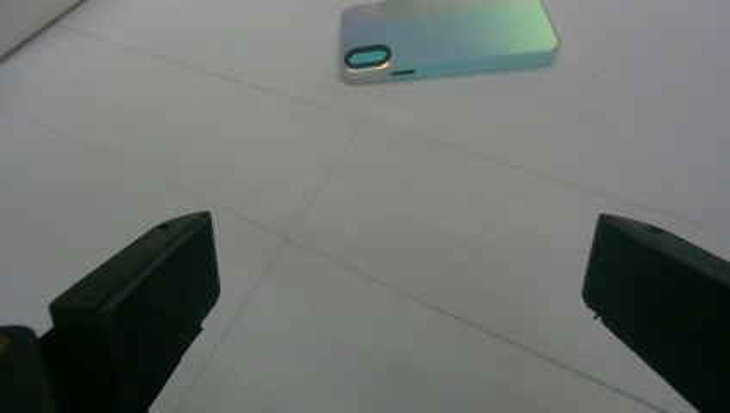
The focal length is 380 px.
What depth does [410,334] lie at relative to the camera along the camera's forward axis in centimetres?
17.5

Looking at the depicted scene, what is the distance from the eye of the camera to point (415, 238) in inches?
7.80

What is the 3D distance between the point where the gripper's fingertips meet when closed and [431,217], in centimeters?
9.5

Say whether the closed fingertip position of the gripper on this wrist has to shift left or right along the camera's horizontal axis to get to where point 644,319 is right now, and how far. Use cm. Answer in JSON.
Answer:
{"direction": "right", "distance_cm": 5.0}

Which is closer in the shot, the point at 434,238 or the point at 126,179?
the point at 434,238

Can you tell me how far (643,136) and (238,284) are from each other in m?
0.240

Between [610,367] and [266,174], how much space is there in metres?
0.201

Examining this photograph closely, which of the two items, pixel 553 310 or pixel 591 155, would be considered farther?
pixel 591 155

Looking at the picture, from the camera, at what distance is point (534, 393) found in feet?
0.515

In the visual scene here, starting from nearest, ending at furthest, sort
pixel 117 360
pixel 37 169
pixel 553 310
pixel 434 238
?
1. pixel 117 360
2. pixel 553 310
3. pixel 434 238
4. pixel 37 169

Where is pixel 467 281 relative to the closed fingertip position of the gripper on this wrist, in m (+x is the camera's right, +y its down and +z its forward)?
(0.042, 0.030, 0.071)

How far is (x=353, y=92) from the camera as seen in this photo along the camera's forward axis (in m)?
0.257

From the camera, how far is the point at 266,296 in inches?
7.56

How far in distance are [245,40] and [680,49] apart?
1.014ft

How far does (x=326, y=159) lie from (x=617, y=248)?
17.3 centimetres

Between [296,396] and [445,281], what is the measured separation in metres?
0.087

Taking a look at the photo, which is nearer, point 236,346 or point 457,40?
point 236,346

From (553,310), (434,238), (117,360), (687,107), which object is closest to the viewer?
(117,360)

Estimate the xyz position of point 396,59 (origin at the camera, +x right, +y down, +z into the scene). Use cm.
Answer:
(2.2, -10.0, 25.4)

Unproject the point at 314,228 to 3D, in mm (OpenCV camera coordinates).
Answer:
(-28, 12, 209)

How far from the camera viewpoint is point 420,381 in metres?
0.164

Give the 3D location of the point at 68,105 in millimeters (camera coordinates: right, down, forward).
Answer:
(-228, -77, 286)

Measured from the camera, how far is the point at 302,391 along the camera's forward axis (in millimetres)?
168

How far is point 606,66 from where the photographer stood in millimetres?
241

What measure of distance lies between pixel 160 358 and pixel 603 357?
172 mm

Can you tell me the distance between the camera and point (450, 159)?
22.0 centimetres

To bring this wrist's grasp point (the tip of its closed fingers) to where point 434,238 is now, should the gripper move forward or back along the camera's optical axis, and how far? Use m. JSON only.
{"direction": "forward", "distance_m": 0.084}
